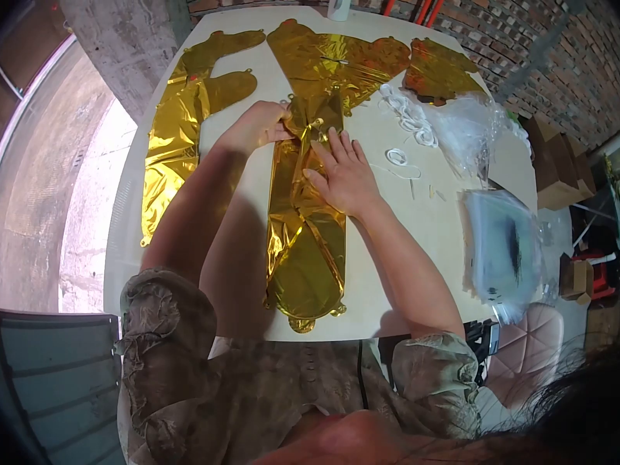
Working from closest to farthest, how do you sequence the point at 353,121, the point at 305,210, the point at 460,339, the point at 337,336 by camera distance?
the point at 460,339, the point at 337,336, the point at 305,210, the point at 353,121

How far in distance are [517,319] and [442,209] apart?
1.026 ft

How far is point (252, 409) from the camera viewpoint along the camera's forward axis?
0.657 feet

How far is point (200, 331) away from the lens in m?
0.242

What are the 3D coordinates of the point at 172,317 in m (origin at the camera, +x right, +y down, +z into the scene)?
(-0.134, 0.083, 0.193)

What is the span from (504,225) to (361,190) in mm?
336

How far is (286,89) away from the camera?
1.454ft

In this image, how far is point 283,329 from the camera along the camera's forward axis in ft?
1.105

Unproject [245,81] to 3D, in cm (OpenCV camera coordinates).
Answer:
(-14.7, -33.6, 44.1)

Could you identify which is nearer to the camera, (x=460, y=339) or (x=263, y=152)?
(x=460, y=339)

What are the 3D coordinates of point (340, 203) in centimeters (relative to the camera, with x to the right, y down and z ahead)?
(4.7, -4.5, 36.0)

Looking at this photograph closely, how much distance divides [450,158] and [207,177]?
18.06 inches

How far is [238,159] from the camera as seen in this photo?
30.6cm

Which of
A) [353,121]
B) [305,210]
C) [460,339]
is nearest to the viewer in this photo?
[460,339]

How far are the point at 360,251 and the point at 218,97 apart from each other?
16.81 inches

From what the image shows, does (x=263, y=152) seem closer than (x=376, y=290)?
No

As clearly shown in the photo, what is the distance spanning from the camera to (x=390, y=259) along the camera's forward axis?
0.328 metres

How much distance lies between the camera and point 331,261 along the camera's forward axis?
1.167ft

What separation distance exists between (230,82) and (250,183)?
27.0cm

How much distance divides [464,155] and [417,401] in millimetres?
476

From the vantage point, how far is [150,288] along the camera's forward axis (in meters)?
0.208

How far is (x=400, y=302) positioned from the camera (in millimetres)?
327
